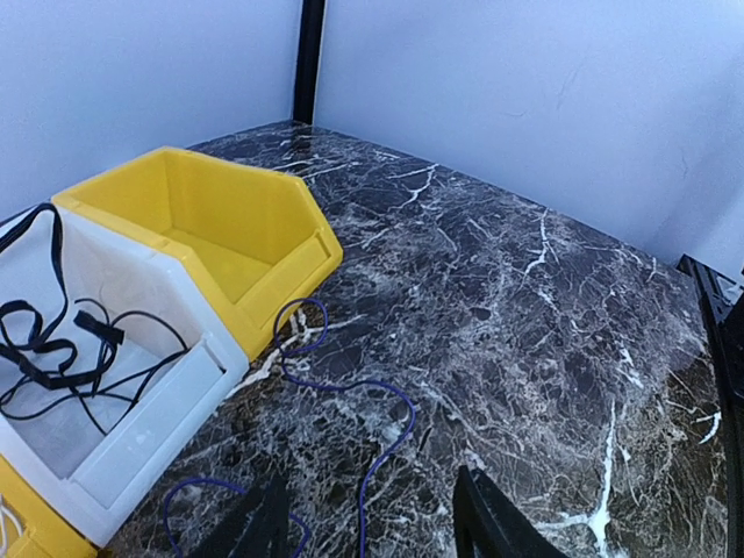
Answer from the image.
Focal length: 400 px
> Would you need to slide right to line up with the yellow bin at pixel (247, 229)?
no
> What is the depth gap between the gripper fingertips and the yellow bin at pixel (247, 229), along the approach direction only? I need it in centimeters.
roughly 23.0 cm
